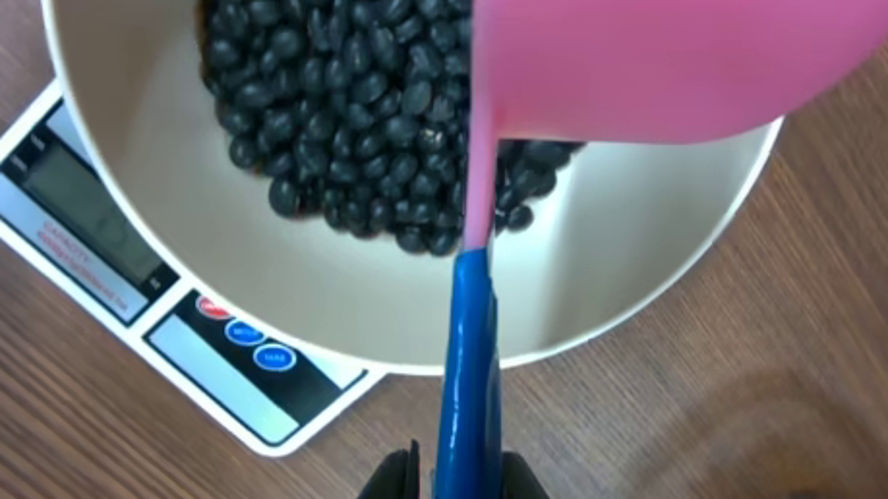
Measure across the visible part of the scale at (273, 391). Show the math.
True span ≈ 15.2 cm
Edges: (2, 138), (324, 425)
Span in the image = √((324 - 2)² + (425 - 138)²) = 431 px
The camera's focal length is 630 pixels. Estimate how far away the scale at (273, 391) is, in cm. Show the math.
Distance from the camera = focal length × true span / span in the image = 630 × 15.2 / 431 = 22.2 cm
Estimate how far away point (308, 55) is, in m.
0.177
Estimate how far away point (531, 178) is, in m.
0.201
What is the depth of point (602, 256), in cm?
18.2
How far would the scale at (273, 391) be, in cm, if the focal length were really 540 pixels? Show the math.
Distance from the camera = focal length × true span / span in the image = 540 × 15.2 / 431 = 19.0 cm
